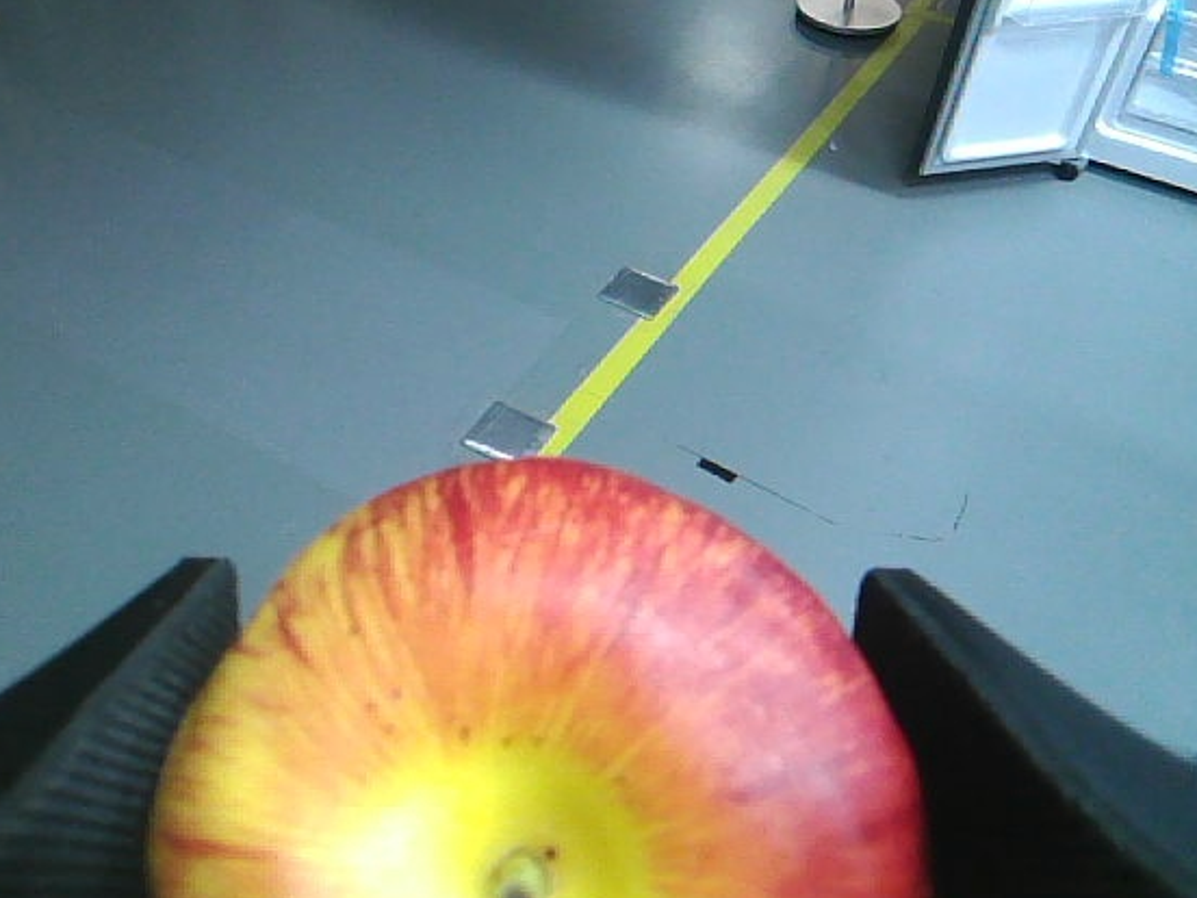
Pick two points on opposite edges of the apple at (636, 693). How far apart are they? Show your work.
Physical span ≈ 6.1 cm
Edges: (202, 693), (879, 693)
Span in the image = 879 − 202 = 677 px
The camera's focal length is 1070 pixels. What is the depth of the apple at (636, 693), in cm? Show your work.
Distance = focal length × physical span / span in the image = 1070 × 6.1 / 677 = 9.6 cm
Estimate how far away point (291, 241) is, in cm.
206.6
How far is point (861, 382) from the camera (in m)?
1.83
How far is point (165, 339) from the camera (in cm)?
185.1
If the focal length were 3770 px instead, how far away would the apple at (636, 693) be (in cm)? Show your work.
Distance = focal length × physical span / span in the image = 3770 × 6.1 / 677 = 34.0 cm
